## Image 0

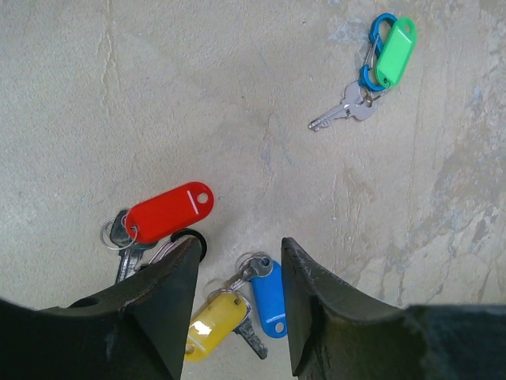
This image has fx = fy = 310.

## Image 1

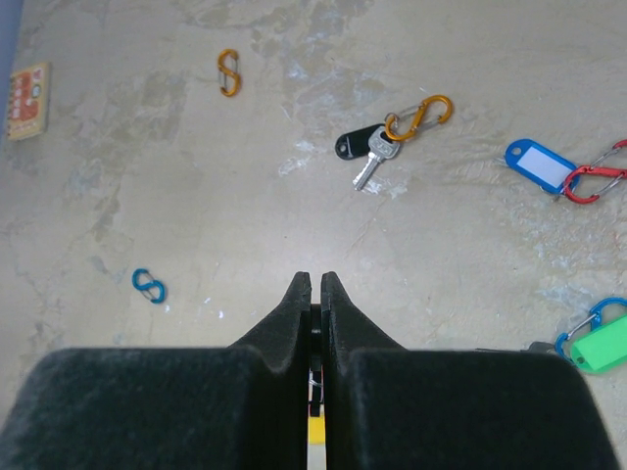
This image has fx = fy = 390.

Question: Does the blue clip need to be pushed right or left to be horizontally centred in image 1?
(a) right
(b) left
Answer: a

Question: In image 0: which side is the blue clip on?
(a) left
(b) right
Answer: b

